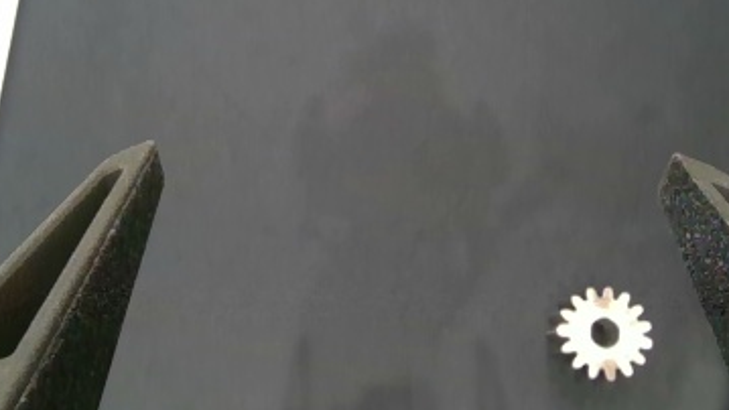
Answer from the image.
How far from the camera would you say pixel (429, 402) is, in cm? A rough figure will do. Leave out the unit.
39
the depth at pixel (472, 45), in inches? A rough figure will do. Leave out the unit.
18
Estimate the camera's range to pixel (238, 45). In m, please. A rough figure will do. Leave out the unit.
0.45
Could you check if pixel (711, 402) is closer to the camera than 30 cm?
Nope
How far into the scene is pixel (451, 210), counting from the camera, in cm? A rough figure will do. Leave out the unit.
42
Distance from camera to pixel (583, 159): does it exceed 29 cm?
Yep
